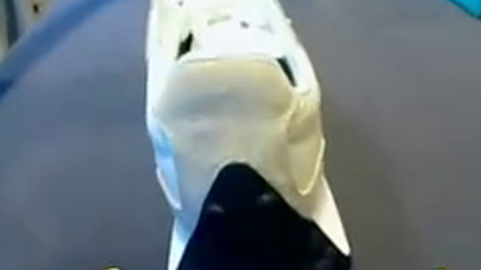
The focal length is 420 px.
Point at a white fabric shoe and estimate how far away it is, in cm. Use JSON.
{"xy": [235, 95], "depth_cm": 15.0}
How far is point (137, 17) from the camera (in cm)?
57.3
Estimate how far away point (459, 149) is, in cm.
27.4
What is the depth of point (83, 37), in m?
0.539
